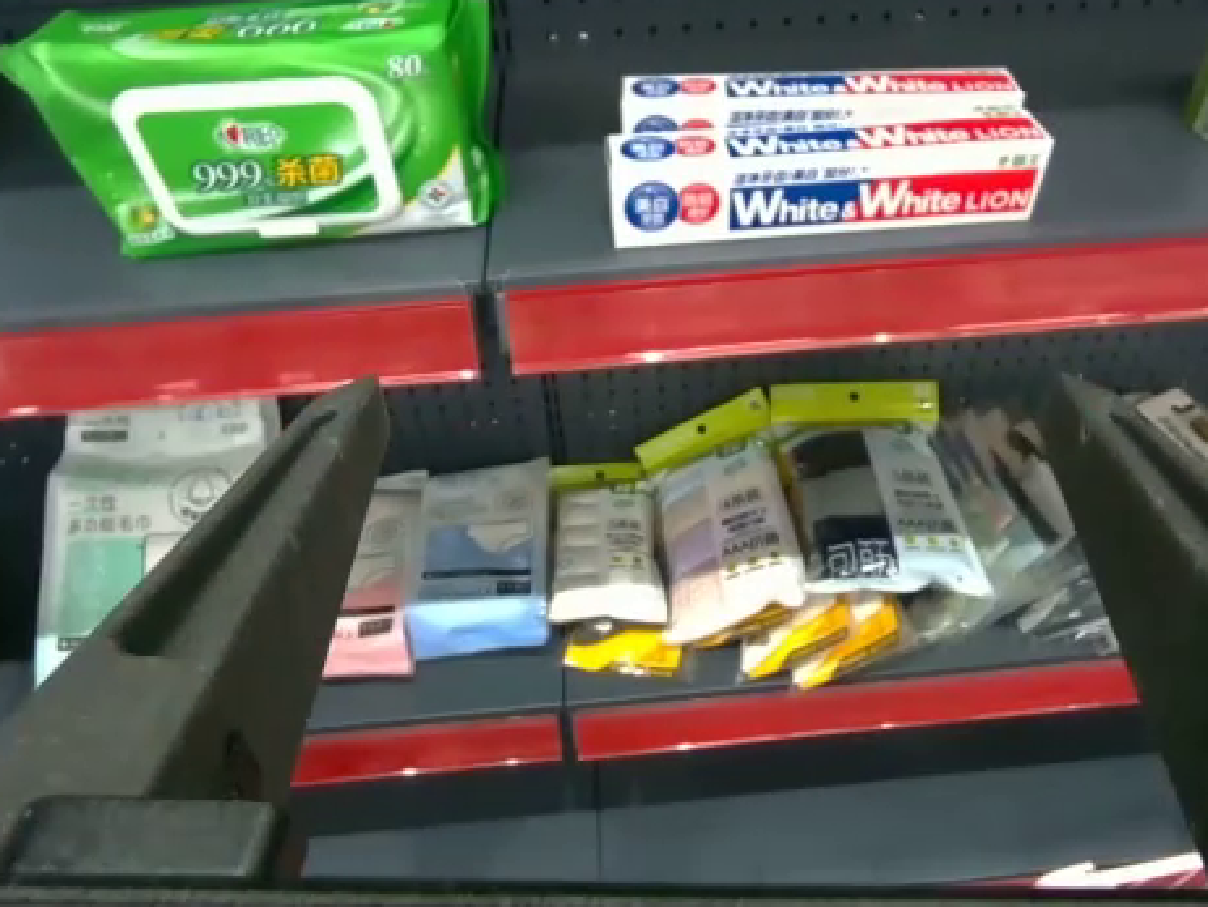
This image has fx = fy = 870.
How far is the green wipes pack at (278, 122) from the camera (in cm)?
39.0
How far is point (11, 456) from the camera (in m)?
0.78
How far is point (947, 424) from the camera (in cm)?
84.5
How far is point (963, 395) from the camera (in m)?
0.88
